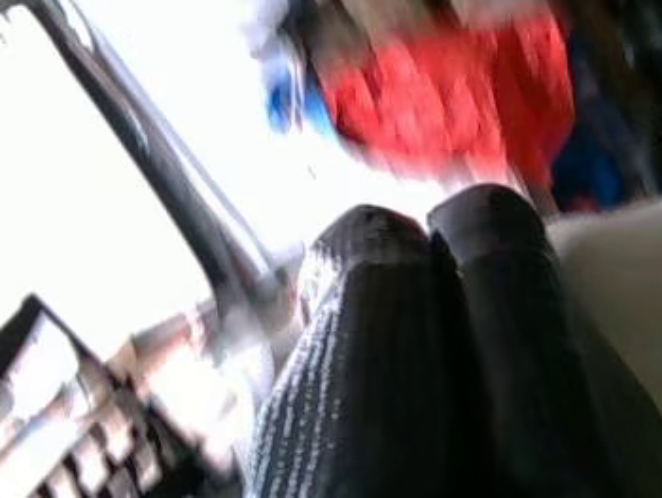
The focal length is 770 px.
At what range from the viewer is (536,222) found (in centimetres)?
8.2

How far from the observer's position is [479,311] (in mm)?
71

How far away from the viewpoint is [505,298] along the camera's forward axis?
70 millimetres

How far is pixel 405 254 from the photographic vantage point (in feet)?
0.24

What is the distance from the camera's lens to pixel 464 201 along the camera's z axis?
0.09 m

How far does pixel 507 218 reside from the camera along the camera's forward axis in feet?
0.27

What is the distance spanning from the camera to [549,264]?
74mm

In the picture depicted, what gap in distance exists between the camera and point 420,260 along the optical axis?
74mm

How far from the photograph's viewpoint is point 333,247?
0.261 feet
